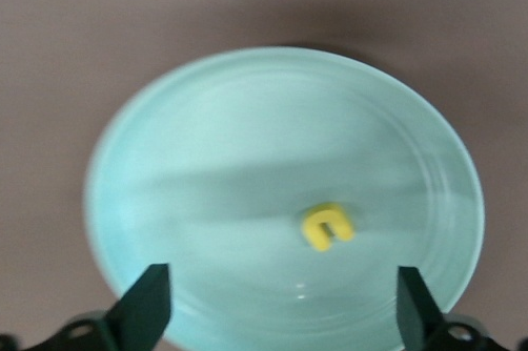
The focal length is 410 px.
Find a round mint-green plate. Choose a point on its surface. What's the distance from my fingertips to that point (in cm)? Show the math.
Where the fingertips would meet: at (288, 279), depth ≈ 16.4 cm
Round mint-green plate: at (208, 171), depth ≈ 21.7 cm
Forward = object depth - fingertip depth = 21.7 - 16.4 = 5.3 cm
Right of the fingertips ≈ -4.6 cm
Down from the fingertips ≈ -3.8 cm
Total distance = sqrt(forward^2 + right^2 + down^2) = sqrt(5.3^2 + (-4.6)^2 + (-3.8)^2) = 8.0 cm
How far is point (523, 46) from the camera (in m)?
0.189
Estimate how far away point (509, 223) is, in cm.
22.7
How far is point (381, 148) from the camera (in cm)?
20.7
